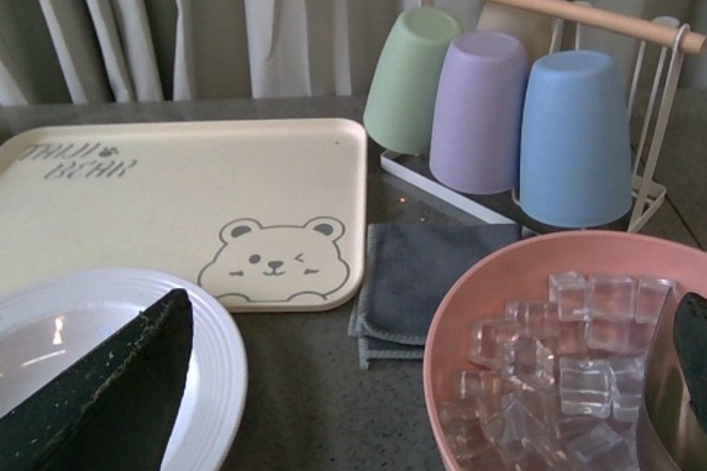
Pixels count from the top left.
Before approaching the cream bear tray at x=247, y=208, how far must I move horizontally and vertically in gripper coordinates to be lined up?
5.1 in left and 8.2 in down.
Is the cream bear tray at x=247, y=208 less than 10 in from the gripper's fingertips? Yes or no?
No.
